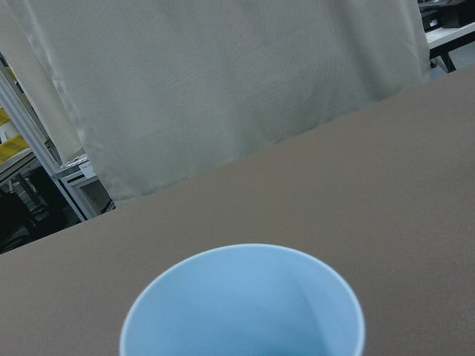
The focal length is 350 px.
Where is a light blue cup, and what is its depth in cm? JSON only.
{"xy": [242, 304], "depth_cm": 16.9}
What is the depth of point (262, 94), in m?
1.023
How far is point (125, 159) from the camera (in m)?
1.074
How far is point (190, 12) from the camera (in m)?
0.938
